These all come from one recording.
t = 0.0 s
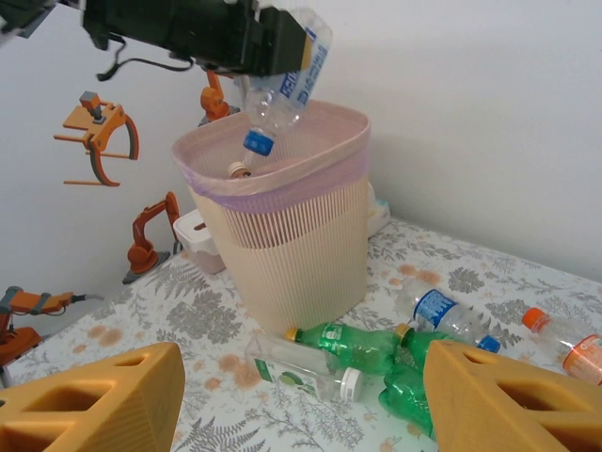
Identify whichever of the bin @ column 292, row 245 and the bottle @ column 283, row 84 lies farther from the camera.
From the camera's viewpoint, the farther of the bin @ column 292, row 245 and the bottle @ column 283, row 84 is the bin.
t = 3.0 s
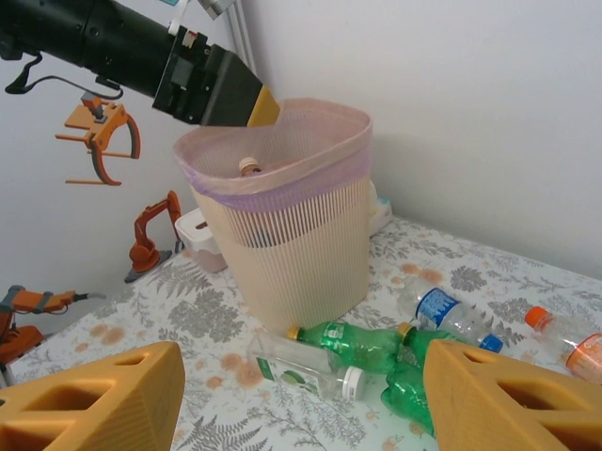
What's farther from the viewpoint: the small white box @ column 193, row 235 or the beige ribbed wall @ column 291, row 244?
Between the beige ribbed wall @ column 291, row 244 and the small white box @ column 193, row 235, the one that lies farther from the camera is the small white box.
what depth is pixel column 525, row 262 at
Measured from the camera, pixel column 525, row 262 is 63.5 cm away.
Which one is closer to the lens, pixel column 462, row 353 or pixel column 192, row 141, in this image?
In the depth comparison of pixel column 462, row 353 and pixel column 192, row 141, the closer one is pixel column 462, row 353.
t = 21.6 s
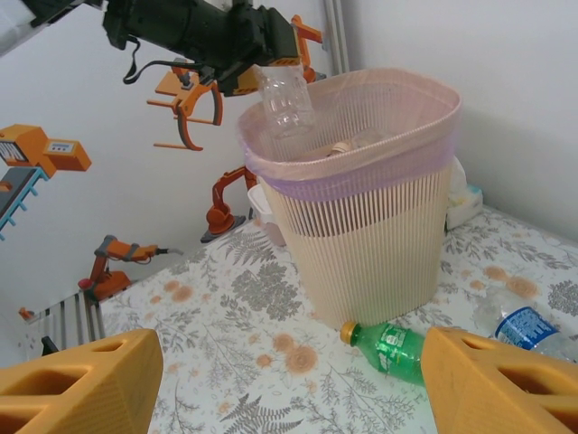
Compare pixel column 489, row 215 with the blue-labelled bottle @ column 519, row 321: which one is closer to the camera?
In the depth comparison of pixel column 489, row 215 and the blue-labelled bottle @ column 519, row 321, the closer one is the blue-labelled bottle @ column 519, row 321.
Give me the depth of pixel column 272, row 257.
From where the picture was taken, pixel column 272, row 257 is about 70.3 cm away.
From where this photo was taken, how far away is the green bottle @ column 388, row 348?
The range from the camera to the green bottle @ column 388, row 348 is 43.1 cm.
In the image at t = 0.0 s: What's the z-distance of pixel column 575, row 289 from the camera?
The depth of pixel column 575, row 289 is 57.8 cm.
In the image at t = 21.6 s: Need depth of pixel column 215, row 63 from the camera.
The range from the camera to pixel column 215, row 63 is 37.2 cm.
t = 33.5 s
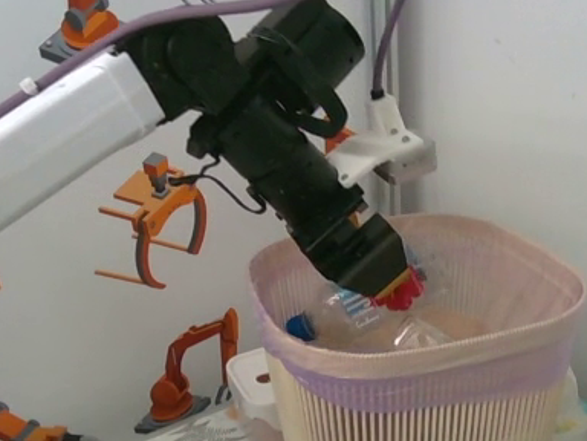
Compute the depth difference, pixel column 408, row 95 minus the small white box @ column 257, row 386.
The range offset of pixel column 408, row 95 beyond the small white box @ column 257, row 386 is 20.6 cm.
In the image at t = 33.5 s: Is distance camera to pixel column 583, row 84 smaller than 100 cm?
yes
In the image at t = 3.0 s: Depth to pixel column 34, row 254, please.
Pixel column 34, row 254 is at a depth of 68.8 cm.
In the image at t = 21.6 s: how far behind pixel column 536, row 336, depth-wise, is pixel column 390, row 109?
Pixel column 390, row 109 sits deeper in the scene than pixel column 536, row 336, by 13.2 cm.
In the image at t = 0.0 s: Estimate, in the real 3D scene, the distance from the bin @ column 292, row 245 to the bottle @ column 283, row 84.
Straight-line distance, the bin @ column 292, row 245 to the bottle @ column 283, row 84: 19.6 cm.
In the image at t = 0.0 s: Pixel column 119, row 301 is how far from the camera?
Judging by eye, pixel column 119, row 301 is 73.5 cm from the camera.
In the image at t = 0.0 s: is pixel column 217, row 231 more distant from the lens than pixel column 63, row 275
no
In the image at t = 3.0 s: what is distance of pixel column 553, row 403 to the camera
Pixel column 553, row 403 lies at roughly 6.9 cm from the camera.
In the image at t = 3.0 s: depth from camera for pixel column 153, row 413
The picture puts pixel column 153, row 413 at a depth of 7.7 cm.
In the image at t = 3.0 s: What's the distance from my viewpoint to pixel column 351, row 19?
Measured from the camera, pixel column 351, row 19 is 70.1 cm away.
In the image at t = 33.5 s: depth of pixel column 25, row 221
In camera coordinates, pixel column 25, row 221 has a depth of 71.1 cm.
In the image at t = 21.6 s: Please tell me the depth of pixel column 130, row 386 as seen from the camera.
In camera coordinates, pixel column 130, row 386 has a depth of 7.8 cm.
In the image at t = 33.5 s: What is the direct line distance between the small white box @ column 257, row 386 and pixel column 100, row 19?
Taking depth into account, the small white box @ column 257, row 386 and pixel column 100, row 19 are 48.0 cm apart.
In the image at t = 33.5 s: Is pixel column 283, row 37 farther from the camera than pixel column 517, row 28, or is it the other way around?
Of the pair pixel column 283, row 37 and pixel column 517, row 28, the one farther out is pixel column 517, row 28.
